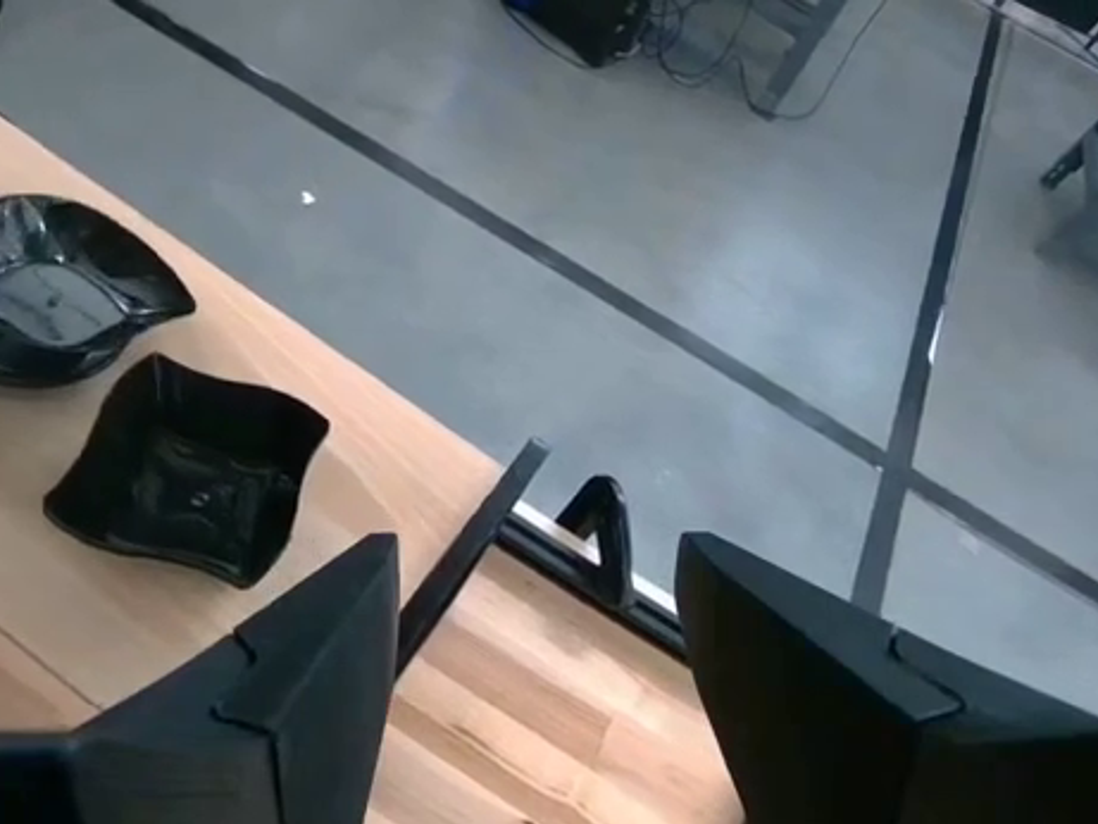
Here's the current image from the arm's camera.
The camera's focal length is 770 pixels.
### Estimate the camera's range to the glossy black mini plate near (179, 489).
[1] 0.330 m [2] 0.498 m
[1]

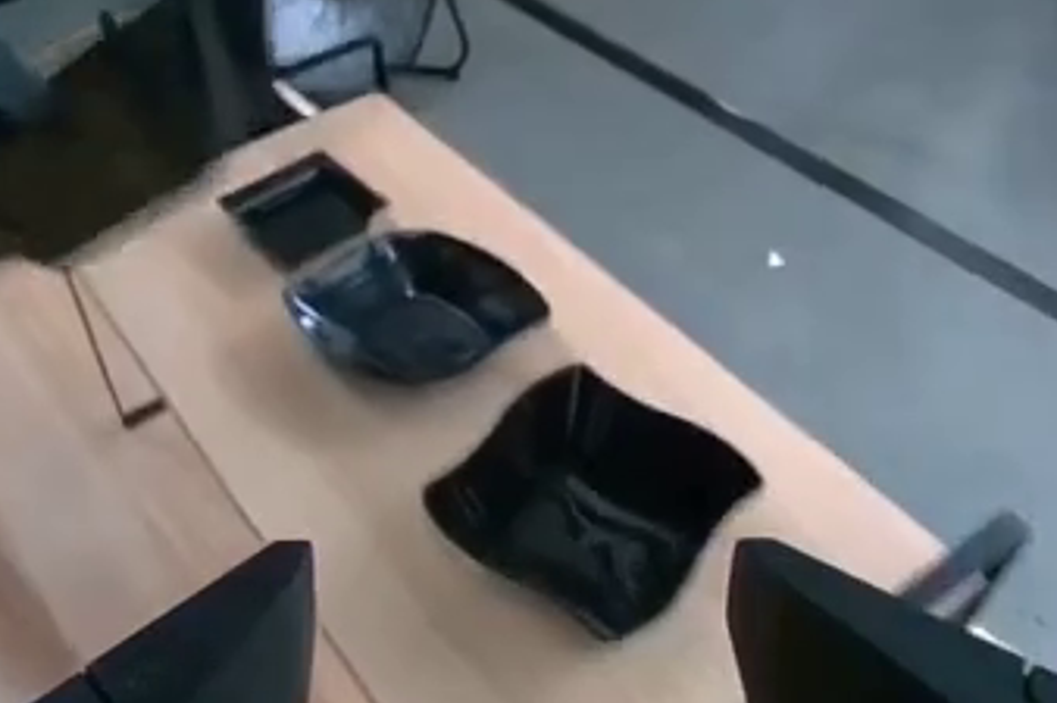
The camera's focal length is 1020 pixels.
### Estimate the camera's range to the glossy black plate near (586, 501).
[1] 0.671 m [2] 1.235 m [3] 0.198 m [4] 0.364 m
[4]

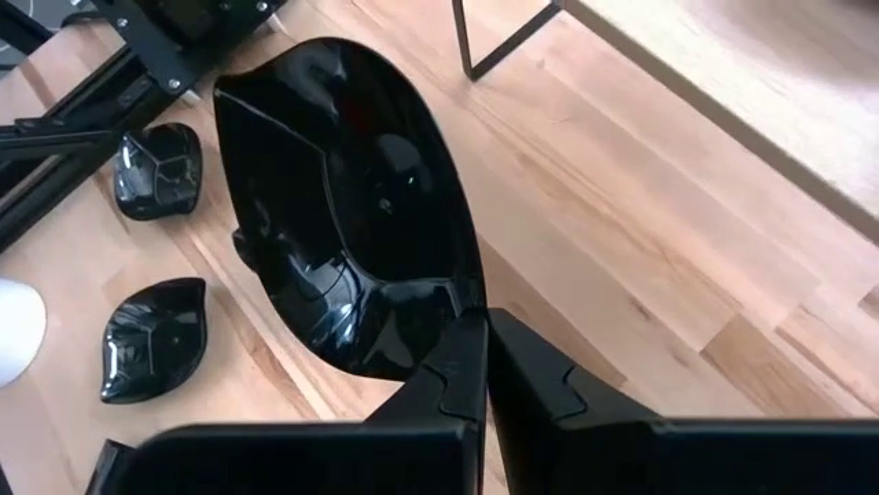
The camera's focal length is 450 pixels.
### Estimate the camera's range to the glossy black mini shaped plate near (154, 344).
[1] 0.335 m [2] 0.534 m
[1]

